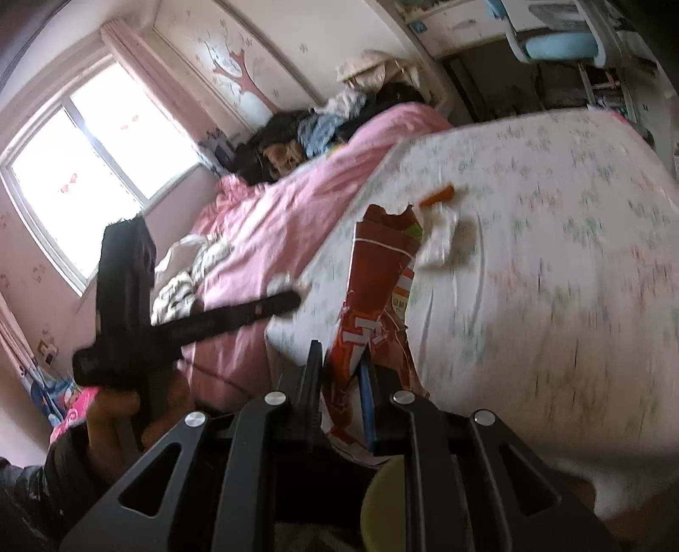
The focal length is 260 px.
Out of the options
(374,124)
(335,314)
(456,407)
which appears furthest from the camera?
(374,124)

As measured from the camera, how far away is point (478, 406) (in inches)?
5.05

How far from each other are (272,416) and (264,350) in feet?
0.978

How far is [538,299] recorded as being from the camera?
0.145 m

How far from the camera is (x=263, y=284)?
0.399m

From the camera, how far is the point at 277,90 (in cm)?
117.4

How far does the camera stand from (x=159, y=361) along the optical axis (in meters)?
0.109

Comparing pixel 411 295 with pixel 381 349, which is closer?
pixel 381 349

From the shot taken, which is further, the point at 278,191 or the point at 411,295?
the point at 278,191

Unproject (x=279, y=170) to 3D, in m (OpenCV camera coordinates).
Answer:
(-0.289, -0.555, 1.154)

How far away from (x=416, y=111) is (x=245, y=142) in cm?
138.9

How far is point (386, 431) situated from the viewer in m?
0.067

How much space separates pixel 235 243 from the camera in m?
0.693

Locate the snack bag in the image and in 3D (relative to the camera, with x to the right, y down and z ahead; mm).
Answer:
(374, 289), at (15, 2, 112)

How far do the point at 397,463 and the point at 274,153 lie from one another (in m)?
1.333

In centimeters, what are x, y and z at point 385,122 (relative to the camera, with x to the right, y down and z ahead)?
(12.6, -44.6, 61.0)

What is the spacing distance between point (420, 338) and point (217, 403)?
29.6 cm

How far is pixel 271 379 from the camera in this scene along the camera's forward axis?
0.350 m
